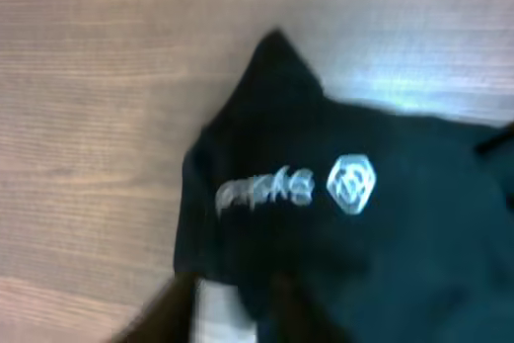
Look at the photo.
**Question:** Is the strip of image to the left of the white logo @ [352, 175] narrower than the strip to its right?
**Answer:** No.

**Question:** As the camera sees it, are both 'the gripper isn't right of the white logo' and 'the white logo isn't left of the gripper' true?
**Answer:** Yes.

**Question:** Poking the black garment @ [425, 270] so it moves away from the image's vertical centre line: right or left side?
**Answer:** Left.

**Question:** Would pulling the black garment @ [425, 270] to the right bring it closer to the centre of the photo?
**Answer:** No.

